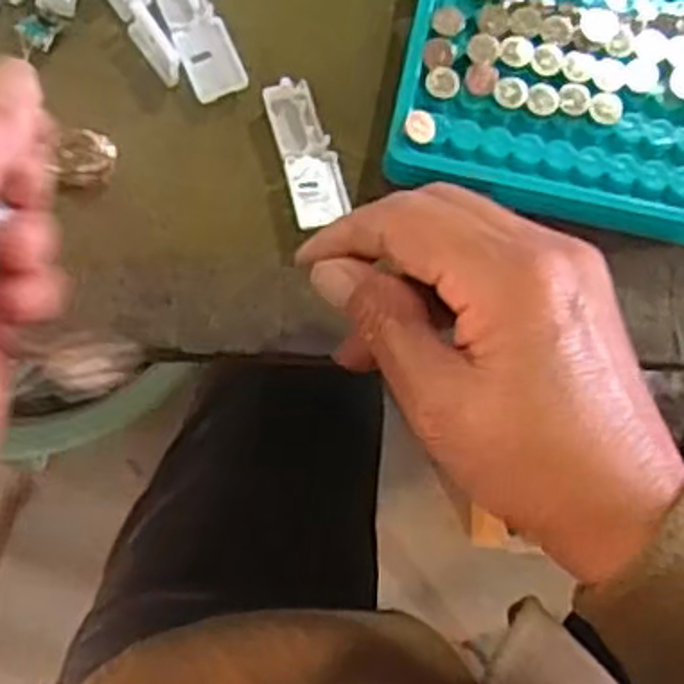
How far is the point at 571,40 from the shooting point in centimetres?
36.9

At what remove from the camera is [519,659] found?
0.408 m

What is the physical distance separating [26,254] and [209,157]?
4.05 inches

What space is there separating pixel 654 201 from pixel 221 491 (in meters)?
0.286

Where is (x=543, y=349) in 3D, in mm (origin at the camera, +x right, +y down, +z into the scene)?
(54, 2, 272)

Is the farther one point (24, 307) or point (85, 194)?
point (85, 194)

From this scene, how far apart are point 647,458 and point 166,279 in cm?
18.3

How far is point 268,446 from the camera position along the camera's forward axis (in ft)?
1.844

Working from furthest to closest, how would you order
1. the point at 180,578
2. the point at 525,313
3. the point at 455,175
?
the point at 180,578 > the point at 455,175 > the point at 525,313

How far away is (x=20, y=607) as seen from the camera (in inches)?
40.92

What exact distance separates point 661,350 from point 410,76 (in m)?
0.135

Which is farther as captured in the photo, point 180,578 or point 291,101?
point 180,578

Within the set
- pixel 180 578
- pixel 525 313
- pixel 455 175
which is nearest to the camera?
pixel 525 313

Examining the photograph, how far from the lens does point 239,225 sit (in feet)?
1.227

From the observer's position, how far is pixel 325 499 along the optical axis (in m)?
0.574

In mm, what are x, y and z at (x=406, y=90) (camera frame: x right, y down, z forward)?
(23, -88, 365)

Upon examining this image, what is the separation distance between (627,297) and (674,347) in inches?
1.00

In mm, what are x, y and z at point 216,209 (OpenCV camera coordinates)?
(-46, -48, 376)

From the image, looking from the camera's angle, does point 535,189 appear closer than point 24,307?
No

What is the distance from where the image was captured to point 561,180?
0.367 metres

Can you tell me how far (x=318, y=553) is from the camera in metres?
0.570

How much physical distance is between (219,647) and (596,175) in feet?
0.893

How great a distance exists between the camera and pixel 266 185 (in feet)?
1.233
